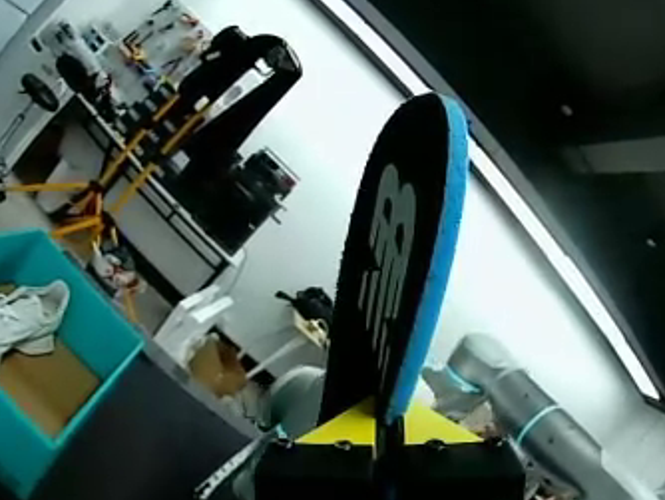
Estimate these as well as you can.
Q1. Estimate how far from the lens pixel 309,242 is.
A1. It's 3.20 m away.

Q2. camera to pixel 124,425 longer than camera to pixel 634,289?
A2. No.

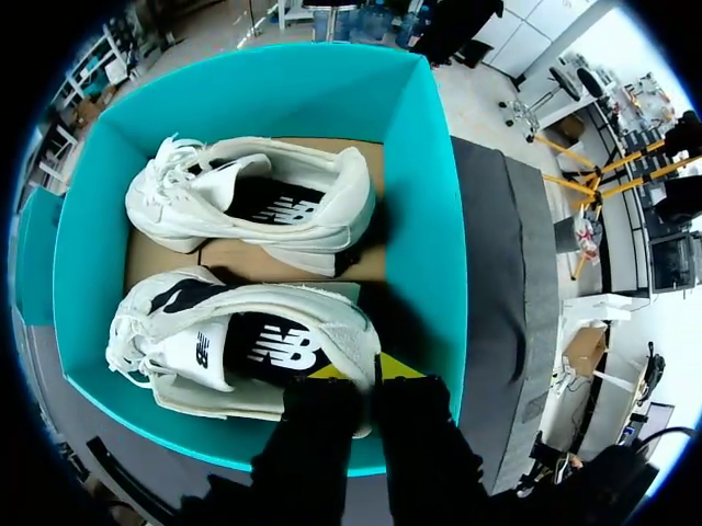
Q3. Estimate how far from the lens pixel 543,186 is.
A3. It's 0.32 m away.

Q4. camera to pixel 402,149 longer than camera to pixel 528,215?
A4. No.

